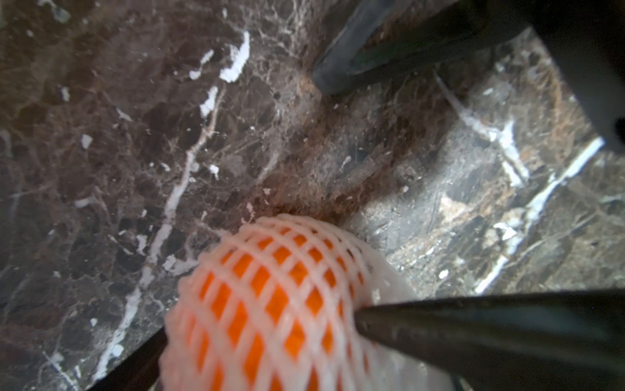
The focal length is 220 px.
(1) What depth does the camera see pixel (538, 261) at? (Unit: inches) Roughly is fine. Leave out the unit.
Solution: 5
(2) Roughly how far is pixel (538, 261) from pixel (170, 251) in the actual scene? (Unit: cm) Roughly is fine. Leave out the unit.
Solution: 20
